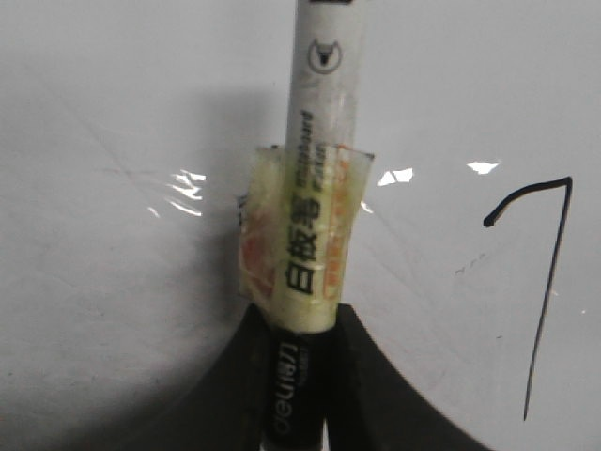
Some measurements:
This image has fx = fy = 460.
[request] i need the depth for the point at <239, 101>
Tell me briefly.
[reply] 132 millimetres or so.
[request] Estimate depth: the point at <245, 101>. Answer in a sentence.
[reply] It's about 132 millimetres away.
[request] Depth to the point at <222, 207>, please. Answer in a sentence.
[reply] The point at <222, 207> sits about 133 millimetres away.
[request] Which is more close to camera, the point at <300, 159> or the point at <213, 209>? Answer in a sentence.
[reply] I'd say the point at <300, 159>.
